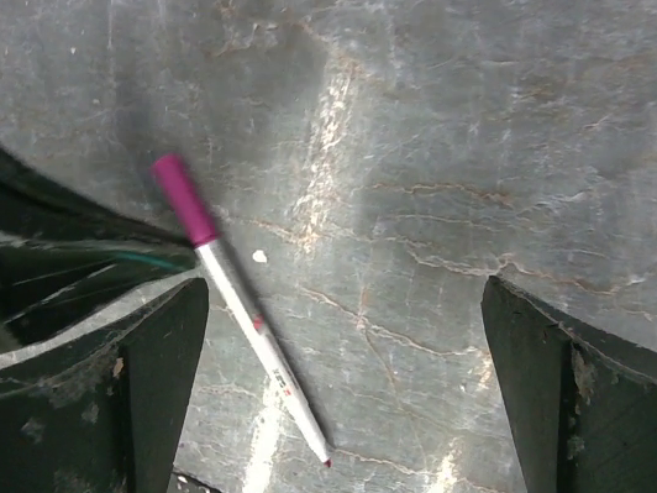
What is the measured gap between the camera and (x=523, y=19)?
163 millimetres

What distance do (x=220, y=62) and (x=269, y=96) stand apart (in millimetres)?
28

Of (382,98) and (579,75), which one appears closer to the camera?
(579,75)

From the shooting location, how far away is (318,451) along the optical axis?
24.9 cm

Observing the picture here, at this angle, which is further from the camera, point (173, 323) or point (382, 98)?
point (382, 98)

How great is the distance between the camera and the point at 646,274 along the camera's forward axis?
0.172 m

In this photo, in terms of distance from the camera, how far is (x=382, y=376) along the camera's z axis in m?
0.224

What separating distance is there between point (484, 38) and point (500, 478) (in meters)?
0.188

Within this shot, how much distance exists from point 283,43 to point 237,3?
2.7 cm

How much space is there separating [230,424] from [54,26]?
0.725 ft

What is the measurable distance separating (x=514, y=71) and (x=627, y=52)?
0.121 ft

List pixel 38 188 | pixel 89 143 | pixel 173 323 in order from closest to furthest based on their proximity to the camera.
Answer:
1. pixel 173 323
2. pixel 38 188
3. pixel 89 143

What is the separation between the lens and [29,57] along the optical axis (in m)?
0.247

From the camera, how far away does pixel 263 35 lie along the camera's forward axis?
19.9cm

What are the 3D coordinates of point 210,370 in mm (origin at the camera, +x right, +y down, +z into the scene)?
(-62, 65, 261)

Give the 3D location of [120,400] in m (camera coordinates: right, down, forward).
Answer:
(-0.038, 0.028, 0.091)

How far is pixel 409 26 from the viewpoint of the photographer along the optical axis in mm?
178

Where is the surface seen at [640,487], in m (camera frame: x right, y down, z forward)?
(0.045, 0.035, 0.068)

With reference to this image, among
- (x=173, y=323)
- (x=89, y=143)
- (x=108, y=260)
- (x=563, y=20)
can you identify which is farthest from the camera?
(x=89, y=143)

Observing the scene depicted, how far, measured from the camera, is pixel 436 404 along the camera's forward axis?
0.218 meters

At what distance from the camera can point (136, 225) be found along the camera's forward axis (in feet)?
0.708

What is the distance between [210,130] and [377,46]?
0.279 feet

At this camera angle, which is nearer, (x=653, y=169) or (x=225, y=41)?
(x=653, y=169)
